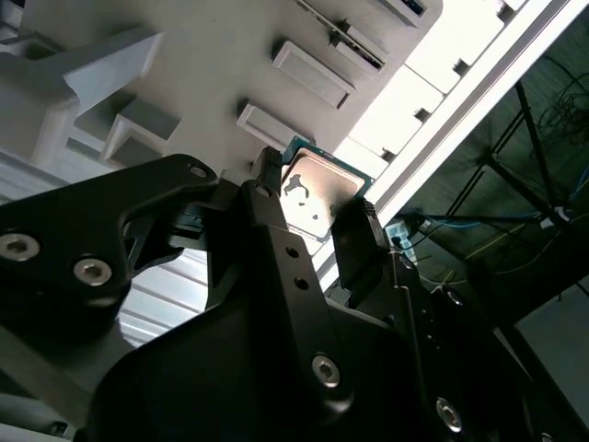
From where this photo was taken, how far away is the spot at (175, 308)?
379 millimetres
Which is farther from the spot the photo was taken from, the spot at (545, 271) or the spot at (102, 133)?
The spot at (545, 271)
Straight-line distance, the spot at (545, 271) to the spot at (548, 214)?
735 millimetres
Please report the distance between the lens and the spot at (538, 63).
1055 millimetres
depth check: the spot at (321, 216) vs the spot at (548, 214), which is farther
The spot at (548, 214)
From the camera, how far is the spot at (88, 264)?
65 millimetres
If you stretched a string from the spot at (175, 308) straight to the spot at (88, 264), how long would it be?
337 millimetres
